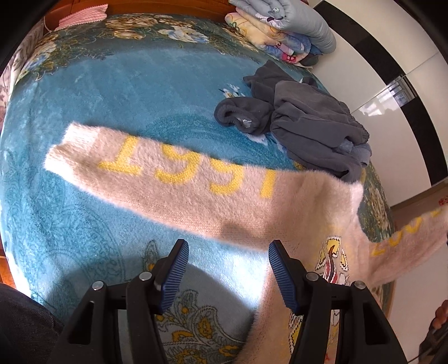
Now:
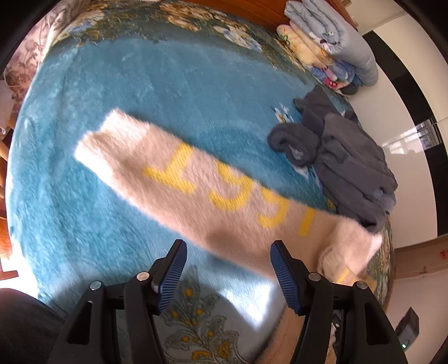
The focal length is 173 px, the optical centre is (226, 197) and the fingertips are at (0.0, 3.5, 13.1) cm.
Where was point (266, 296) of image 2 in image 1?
[239, 266]
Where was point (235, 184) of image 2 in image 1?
[181, 160]
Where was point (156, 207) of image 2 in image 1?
[109, 191]
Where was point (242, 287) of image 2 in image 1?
[208, 258]
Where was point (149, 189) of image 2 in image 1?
[102, 178]
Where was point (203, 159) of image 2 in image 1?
[148, 145]
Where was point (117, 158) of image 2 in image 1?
[76, 160]
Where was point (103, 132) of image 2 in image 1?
[64, 143]
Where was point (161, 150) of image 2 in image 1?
[111, 146]
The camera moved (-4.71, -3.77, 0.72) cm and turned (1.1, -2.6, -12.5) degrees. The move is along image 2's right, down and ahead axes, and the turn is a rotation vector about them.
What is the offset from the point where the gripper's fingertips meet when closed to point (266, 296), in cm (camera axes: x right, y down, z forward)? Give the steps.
Same point in image 1: (239, 266)
Lens distortion: too large to triangulate
Depth ≈ 19.7 cm
Right of the camera ≈ 5.3 cm
Down from the camera ≈ 13.1 cm
From the fingertips = (right, down, depth) - fingertips = (5.3, 13.1, 19.7) - (0.0, 3.5, 13.1) = (5.3, 9.6, 6.6) cm
Between the fingers? no
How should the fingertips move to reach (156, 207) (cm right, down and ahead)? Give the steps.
Same point in image 1: (109, 191)
Lens distortion: too large to triangulate
Depth ≈ 14.8 cm
Right of the camera ≈ -6.4 cm
Down from the camera ≈ 0.9 cm
From the fingertips = (right, down, depth) - fingertips = (-6.4, 0.9, 14.8) - (0.0, 3.5, 13.1) = (-6.4, -2.6, 1.7) cm
Between the fingers? no
